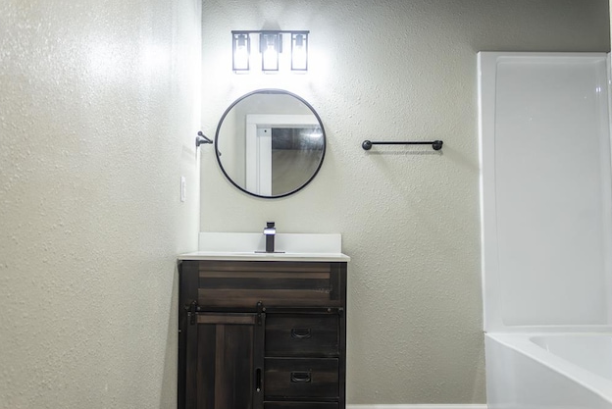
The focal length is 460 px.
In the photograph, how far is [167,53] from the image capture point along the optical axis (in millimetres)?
1858

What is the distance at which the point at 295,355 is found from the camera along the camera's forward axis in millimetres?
2051

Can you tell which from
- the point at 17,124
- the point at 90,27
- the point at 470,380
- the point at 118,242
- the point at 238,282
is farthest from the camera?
the point at 470,380

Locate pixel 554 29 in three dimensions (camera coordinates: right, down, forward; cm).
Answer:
(141, -99, 260)

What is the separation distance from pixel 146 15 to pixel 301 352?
1.50 m

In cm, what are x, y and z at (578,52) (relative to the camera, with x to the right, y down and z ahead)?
(152, -85, 257)

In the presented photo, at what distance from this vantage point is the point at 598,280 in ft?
8.23

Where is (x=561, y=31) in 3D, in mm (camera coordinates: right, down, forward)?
(1448, -978, 2595)

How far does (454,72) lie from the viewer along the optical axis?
2.59 metres

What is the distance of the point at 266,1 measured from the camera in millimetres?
2617

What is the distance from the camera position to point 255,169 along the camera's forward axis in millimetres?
2586

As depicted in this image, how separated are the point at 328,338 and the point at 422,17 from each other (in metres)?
1.85

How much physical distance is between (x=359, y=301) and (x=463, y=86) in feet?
4.40

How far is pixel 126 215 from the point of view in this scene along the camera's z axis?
1396mm

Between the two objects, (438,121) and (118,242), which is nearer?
(118,242)

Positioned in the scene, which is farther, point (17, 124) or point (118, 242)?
point (118, 242)

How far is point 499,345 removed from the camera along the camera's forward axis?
230 centimetres

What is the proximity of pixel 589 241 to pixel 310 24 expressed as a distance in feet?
6.49

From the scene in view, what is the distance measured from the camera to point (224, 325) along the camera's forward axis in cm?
205

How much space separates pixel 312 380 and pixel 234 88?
161cm

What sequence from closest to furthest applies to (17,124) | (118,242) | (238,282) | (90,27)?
(17,124) → (90,27) → (118,242) → (238,282)

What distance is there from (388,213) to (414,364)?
835 mm

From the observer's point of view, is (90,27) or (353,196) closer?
(90,27)
